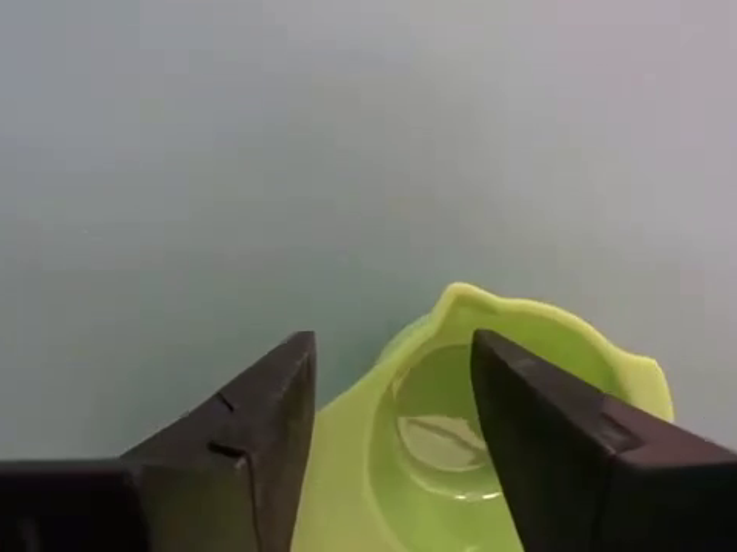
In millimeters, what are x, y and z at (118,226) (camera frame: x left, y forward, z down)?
(70, 138, -14)

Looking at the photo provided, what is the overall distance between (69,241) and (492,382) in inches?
4.64

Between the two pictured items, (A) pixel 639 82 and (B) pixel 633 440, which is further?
(A) pixel 639 82

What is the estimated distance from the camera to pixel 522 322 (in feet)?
0.400

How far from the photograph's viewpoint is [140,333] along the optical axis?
0.139m

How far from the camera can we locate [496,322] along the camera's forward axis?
4.81 inches

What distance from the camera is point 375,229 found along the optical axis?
0.148 m

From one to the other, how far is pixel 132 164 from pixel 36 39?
0.141 ft

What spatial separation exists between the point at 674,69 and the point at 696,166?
32 millimetres

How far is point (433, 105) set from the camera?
0.151 m

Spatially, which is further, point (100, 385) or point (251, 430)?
point (100, 385)

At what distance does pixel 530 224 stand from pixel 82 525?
14.2 cm

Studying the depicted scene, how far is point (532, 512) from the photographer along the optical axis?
80 mm

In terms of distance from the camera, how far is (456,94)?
0.152 m

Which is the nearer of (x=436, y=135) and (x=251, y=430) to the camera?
(x=251, y=430)

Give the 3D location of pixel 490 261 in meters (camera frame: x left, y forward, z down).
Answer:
(-0.037, 0.152, -0.004)

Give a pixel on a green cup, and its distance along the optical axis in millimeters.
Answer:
(432, 391), 137 millimeters

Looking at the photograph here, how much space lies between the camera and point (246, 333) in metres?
0.143
